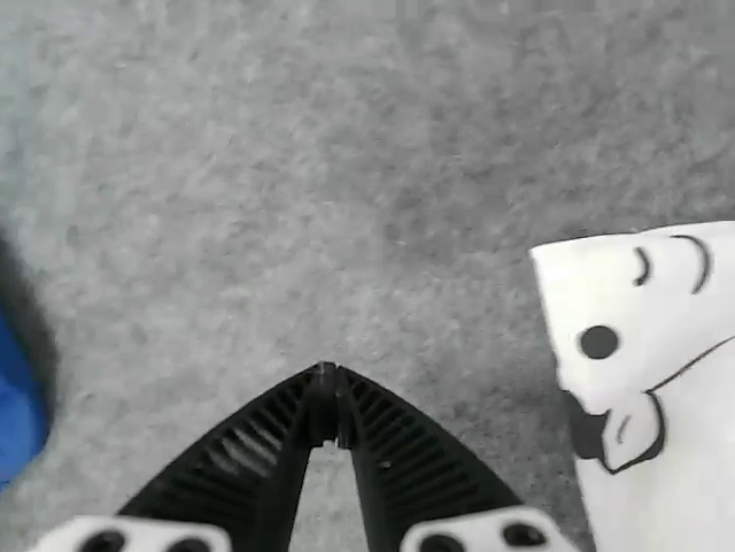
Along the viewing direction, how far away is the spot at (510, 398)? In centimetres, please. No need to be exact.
17 centimetres
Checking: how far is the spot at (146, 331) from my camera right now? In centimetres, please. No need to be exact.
17 centimetres
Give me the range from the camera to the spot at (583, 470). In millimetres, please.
173 millimetres
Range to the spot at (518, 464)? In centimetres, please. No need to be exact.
17 centimetres
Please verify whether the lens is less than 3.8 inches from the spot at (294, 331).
No
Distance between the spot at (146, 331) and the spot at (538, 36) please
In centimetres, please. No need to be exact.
14 centimetres
